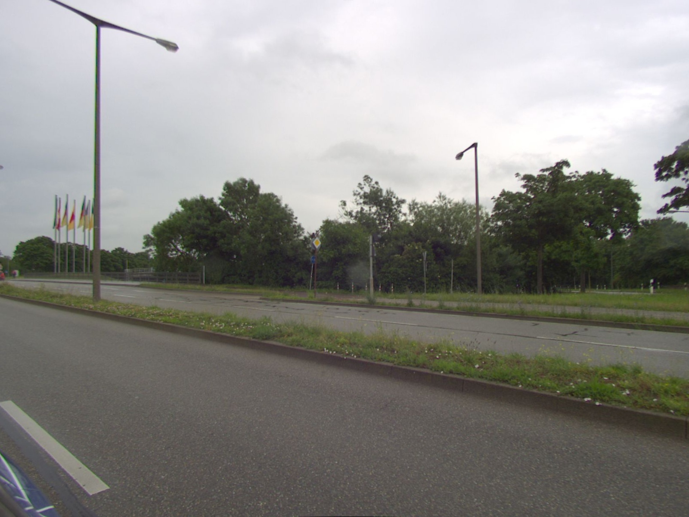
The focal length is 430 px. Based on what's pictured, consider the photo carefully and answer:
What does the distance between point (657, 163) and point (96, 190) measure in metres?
35.9

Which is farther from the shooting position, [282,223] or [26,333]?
[282,223]

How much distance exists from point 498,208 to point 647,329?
70.3 ft

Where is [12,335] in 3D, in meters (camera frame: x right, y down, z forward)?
(-7.29, 1.64, 9.56)

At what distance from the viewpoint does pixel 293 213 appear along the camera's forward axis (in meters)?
37.1

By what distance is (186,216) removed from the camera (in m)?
39.5

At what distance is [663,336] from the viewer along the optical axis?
31.2 ft

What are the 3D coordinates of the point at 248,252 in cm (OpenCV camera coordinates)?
(-814, -51, 3657)

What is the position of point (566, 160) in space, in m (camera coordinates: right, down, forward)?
(16.15, -6.88, 30.93)

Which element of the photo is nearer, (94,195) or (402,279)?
(94,195)

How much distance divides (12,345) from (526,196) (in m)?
31.5

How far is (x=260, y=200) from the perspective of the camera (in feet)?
131

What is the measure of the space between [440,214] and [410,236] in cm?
823

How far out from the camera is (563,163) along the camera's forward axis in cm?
3098

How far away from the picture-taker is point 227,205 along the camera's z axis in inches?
1504

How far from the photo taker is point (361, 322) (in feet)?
38.1

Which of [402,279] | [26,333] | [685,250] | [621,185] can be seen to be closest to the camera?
[26,333]

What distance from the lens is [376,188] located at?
174ft

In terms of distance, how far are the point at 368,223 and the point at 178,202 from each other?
62.2 feet

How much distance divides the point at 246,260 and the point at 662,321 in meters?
32.0

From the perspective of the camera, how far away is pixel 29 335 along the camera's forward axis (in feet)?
31.0

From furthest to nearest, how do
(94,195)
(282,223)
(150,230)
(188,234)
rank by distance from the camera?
(150,230) > (188,234) > (282,223) > (94,195)
